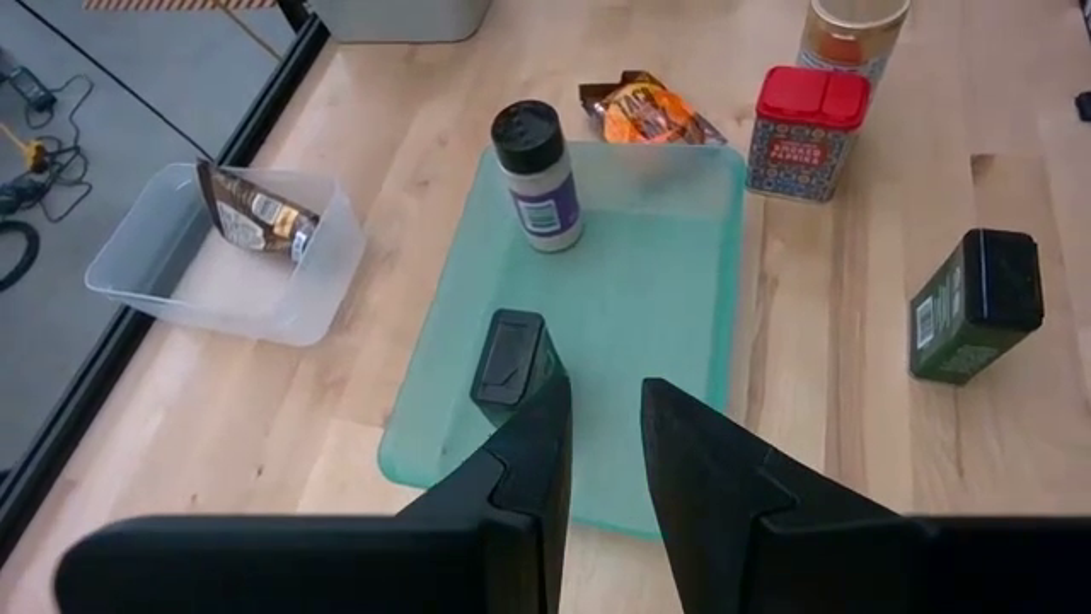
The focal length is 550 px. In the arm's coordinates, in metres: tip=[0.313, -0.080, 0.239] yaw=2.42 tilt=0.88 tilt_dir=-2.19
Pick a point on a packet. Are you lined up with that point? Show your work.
Packet: pixel (266, 224)
Spot straight below the gripper: (623, 557)
Error right in the picture ≈ -0.269 m
Error up in the picture ≈ 0.245 m
Picture right, in the arm's axes = (cos(yaw), sin(yaw)) = (cos(2.42), sin(2.42)) = (-0.751, 0.661)
Picture up, in the arm's axes = (-sin(yaw), cos(yaw)) = (-0.661, -0.751)
Move = error right × picture right + error up × picture up = -0.269 × (-0.751, 0.661) + 0.245 × (-0.661, -0.751) = (0.040, -0.362) m
Goal = tip + move = (0.313, -0.080) + (0.040, -0.362) = (0.353, -0.442) m
Length of the move = √(0.040² + (-0.362)²) = 0.364 m
Lined up (within 0.02 m)? 0.364 ≥ 0.02, so no
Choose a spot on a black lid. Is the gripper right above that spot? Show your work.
Black lid: pixel (529, 139)
Spot straight below the gripper: (623, 557)
Error right in the picture ≈ -0.041 m
Error up in the picture ≈ 0.224 m
Picture right, in the arm's axes = (cos(yaw), sin(yaw)) = (cos(2.42), sin(2.42)) = (-0.751, 0.661)
Picture up, in the arm's axes = (-sin(yaw), cos(yaw)) = (-0.661, -0.751)
Move = error right × picture right + error up × picture up = -0.041 × (-0.751, 0.661) + 0.224 × (-0.661, -0.751) = (-0.117, -0.195) m
Goal = tip + move = (0.313, -0.080) + (-0.117, -0.195) = (0.196, -0.275) m
Length of the move = √((-0.117)² + (-0.195)²) = 0.227 m
Lined up (within 0.02 m)? 0.227 ≥ 0.02, so no
